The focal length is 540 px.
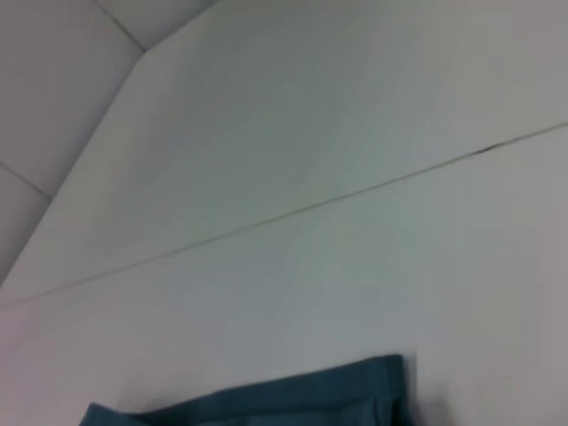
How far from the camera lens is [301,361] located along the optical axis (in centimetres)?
31.5

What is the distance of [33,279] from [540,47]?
2.068ft

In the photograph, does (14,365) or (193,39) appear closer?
(14,365)

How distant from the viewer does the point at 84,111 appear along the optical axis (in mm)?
973

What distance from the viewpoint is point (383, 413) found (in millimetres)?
253

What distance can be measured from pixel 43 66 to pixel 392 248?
0.816 meters

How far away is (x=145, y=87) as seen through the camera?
3.028ft

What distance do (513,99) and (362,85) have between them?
0.507 ft

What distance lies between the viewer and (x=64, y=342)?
1.735 ft

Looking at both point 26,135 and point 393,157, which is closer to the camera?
point 393,157

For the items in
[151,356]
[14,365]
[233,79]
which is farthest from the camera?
[233,79]

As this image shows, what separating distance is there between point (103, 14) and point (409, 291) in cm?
94.5

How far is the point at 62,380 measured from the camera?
48.6 cm

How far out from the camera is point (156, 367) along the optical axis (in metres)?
0.403

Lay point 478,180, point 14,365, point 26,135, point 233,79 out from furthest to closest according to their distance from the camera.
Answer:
point 26,135 → point 233,79 → point 14,365 → point 478,180

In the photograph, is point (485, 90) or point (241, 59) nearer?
point (485, 90)

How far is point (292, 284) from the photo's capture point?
36.3cm

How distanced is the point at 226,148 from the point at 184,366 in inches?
9.97

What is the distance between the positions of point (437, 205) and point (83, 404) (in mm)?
320

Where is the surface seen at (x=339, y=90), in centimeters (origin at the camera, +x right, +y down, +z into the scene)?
(4.5, -11.3, 48.7)

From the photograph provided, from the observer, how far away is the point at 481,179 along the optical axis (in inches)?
12.34

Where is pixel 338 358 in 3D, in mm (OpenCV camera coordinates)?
(27, 79, 298)

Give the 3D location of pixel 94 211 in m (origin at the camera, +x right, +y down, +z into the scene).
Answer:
(-0.254, -0.004, 0.706)
